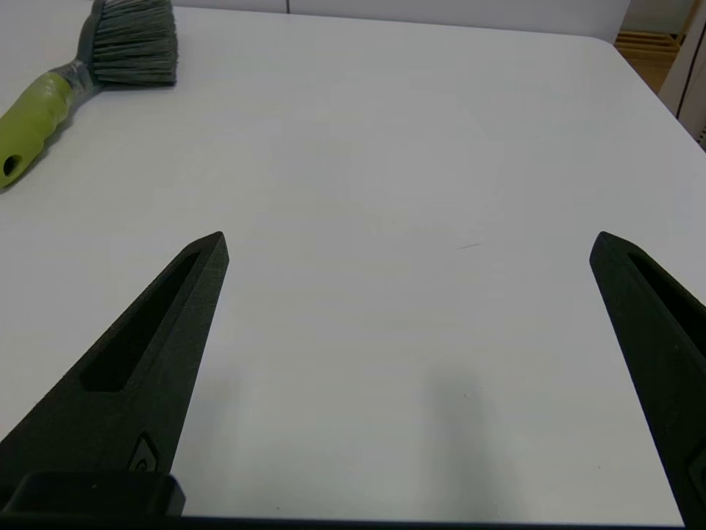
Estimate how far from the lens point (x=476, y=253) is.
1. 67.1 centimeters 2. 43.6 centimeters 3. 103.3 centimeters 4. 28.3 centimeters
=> 4. 28.3 centimeters
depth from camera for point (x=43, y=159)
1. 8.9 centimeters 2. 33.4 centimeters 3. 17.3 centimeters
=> 2. 33.4 centimeters
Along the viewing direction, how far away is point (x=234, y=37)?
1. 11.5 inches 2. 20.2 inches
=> 2. 20.2 inches
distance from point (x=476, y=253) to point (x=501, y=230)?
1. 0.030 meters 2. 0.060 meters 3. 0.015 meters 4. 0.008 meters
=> 1. 0.030 meters
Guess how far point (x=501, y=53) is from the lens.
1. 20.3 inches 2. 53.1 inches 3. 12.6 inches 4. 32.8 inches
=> 1. 20.3 inches
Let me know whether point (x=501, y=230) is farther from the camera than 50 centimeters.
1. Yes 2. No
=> 2. No
